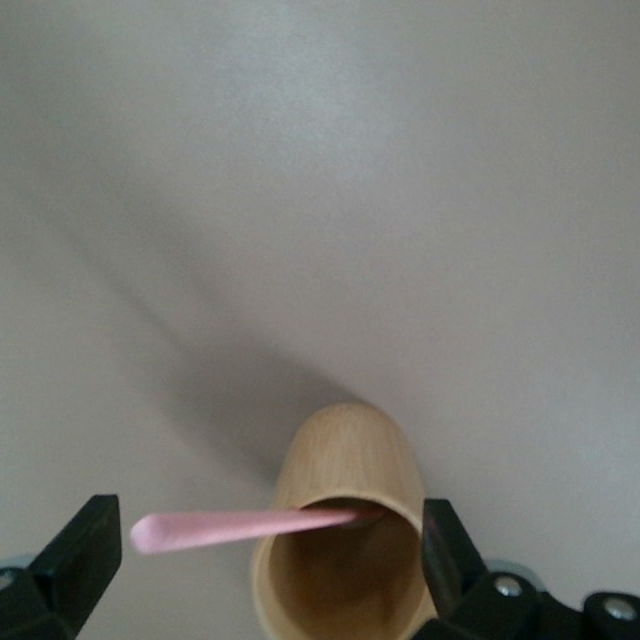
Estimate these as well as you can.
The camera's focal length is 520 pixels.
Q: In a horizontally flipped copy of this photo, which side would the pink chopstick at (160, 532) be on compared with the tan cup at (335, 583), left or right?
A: Right
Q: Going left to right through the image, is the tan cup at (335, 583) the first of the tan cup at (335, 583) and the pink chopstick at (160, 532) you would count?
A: No
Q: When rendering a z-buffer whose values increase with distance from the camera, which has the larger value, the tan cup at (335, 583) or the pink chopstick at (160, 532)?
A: The tan cup
